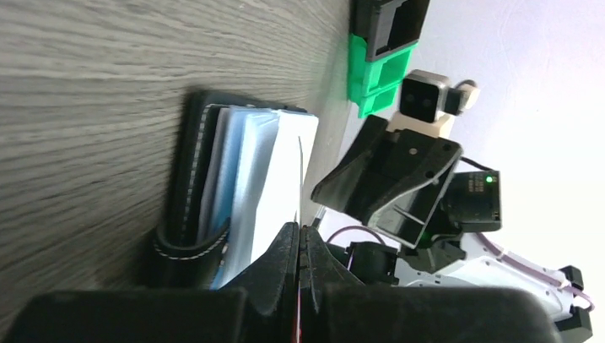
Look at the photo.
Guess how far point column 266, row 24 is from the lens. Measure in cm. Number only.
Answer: 15.2
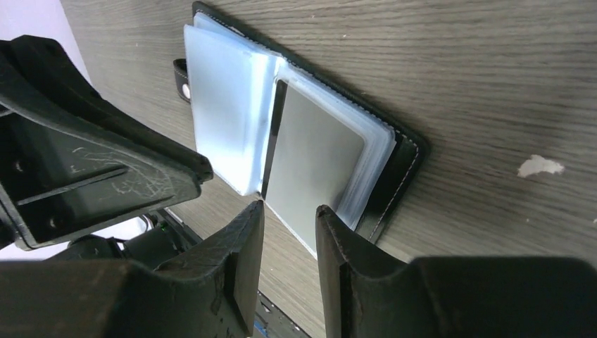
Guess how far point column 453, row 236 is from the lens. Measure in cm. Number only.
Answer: 11.7
